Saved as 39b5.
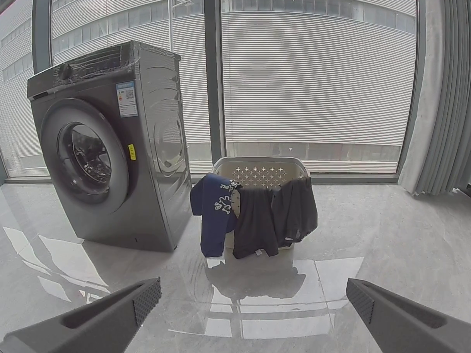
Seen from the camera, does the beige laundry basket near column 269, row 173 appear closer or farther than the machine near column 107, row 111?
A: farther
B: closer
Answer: A: farther
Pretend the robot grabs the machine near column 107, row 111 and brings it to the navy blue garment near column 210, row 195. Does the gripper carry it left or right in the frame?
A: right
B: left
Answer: A: right
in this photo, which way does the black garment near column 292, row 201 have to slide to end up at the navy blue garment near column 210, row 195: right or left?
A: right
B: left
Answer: B: left
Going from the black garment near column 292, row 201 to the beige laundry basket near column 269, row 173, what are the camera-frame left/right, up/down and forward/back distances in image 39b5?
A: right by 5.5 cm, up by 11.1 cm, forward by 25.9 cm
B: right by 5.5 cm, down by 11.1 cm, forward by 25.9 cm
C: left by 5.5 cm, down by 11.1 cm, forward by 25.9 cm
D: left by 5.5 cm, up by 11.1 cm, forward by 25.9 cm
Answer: D: left by 5.5 cm, up by 11.1 cm, forward by 25.9 cm
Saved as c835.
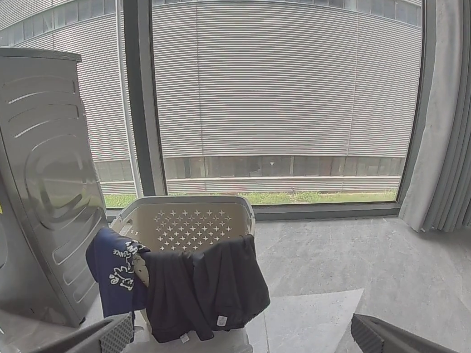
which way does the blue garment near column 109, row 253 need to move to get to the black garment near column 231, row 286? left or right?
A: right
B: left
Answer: A: right
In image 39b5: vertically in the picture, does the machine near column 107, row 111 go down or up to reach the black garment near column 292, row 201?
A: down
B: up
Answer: A: down
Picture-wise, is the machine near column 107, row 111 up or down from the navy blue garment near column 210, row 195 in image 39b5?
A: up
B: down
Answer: A: up
